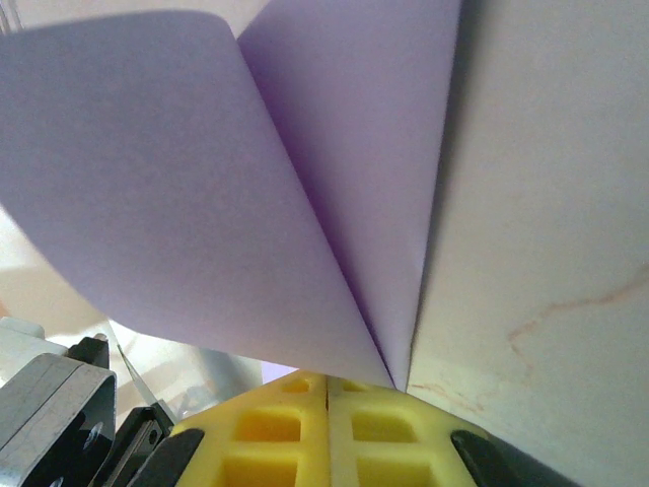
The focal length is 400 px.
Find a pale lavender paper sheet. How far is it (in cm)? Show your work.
Pixel: (147, 175)
Edge pixels: (61, 272), (291, 166)
Size in the image = sqrt((291 - 61)^2 + (272 - 166)^2) = 253 px
Physical size: about 4.1 cm
Distance from the camera = focal length * physical size / size in the image = 400 * 4.1 / 253 = 6.5 cm
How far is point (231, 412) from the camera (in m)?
0.070
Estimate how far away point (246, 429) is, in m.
0.071
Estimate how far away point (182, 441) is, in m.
0.061
